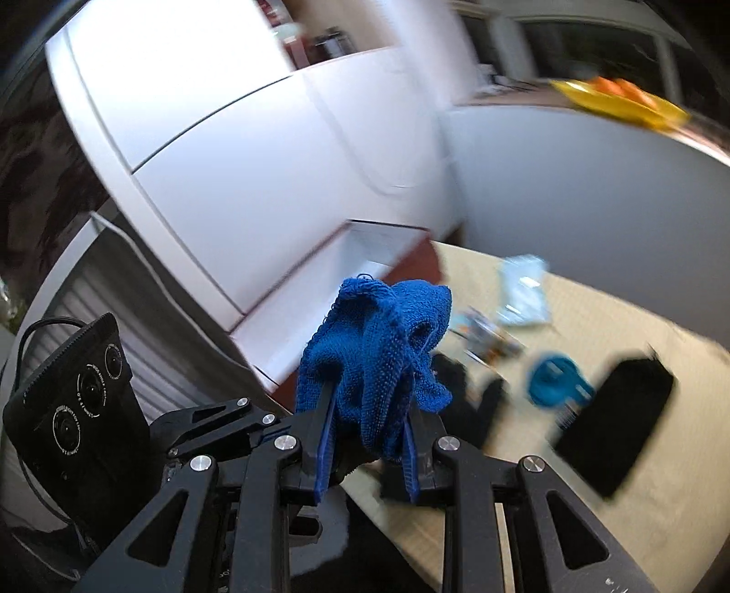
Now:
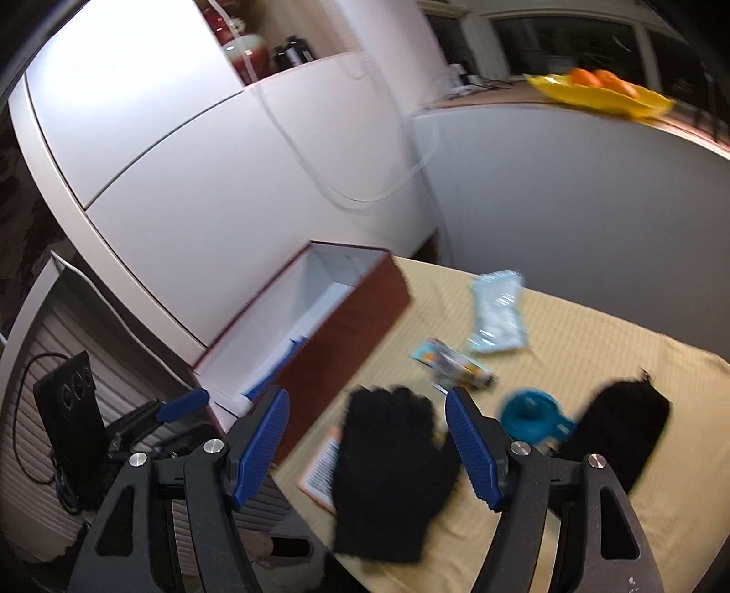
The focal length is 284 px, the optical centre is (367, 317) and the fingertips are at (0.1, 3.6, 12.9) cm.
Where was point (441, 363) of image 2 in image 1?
[476, 330]
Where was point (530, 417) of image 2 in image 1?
[554, 381]
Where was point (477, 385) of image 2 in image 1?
[507, 352]
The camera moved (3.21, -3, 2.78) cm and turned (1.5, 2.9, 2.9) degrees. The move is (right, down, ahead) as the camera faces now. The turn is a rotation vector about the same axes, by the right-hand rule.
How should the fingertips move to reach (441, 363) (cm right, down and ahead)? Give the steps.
In image 1: (476, 330)
Lens distortion: small
With the camera's turn undone = (476, 330) rotated by (-1.5, -2.9, -2.9) degrees = (461, 332)
Disparity in y = 332 − 363 = -31 px
Pixels from centre = 332 − 317 = 15 px
Depth = (focal length × move down − pixels from centre × move ahead) ÷ disparity = (284 × (-3) − 15 × 2.78) ÷ (-31) = (-852 − 41.7) ÷ (-31) = -893.7 ÷ (-31) = 28.8 cm
Right of the camera ≈ 7.8 cm
Down from the camera ≈ 4.8 cm
Offset = (right, down, depth) − fingertips = (7.8, 4.8, 28.8) − (0.1, 3.6, 12.9) = (7.7, 1.2, 15.9) cm
If I closed now, would that point be between the fingertips? no
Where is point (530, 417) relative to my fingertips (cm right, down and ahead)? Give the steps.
In image 1: (554, 381)
Lens distortion: too large to triangulate
Depth ≈ 22.6 cm
Right of the camera ≈ 15.5 cm
Down from the camera ≈ 9.5 cm
Offset = (right, down, depth) − fingertips = (15.5, 9.5, 22.6) − (0.1, 3.6, 12.9) = (15.4, 5.9, 9.7) cm
If I closed now, would that point be between the fingertips? no
